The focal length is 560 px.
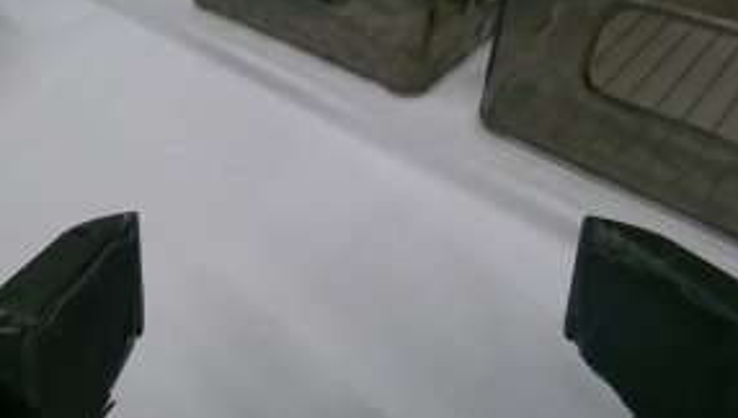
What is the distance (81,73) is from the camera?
250 mm

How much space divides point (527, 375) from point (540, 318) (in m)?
0.018

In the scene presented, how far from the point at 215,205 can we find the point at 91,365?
0.124 metres

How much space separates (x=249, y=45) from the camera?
263mm

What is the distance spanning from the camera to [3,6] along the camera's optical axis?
0.981ft

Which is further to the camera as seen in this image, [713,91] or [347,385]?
[713,91]

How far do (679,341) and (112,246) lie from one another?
78 millimetres

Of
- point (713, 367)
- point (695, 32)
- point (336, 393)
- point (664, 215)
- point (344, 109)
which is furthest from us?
point (695, 32)

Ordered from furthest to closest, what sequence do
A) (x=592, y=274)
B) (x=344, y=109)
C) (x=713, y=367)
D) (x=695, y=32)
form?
(x=695, y=32) → (x=344, y=109) → (x=592, y=274) → (x=713, y=367)

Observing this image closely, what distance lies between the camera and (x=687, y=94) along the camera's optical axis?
234 mm

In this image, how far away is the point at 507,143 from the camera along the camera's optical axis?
21.3 cm

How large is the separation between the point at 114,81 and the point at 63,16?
8.2cm

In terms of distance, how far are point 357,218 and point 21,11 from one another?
0.249 m

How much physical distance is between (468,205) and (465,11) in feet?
0.286

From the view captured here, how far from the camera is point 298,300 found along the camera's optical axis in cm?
16.6

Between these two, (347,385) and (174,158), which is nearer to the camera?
(347,385)

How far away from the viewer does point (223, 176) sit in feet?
0.662

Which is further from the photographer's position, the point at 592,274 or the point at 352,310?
the point at 352,310

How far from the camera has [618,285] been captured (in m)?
0.090

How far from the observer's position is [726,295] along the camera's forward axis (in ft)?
0.245

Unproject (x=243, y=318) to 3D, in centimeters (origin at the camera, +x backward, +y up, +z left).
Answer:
(-16.1, -3.2, 3.7)

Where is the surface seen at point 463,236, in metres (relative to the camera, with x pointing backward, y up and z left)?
(-0.183, -0.009, -0.029)

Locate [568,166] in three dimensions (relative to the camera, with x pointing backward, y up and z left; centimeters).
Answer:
(-20.5, 1.5, -6.9)
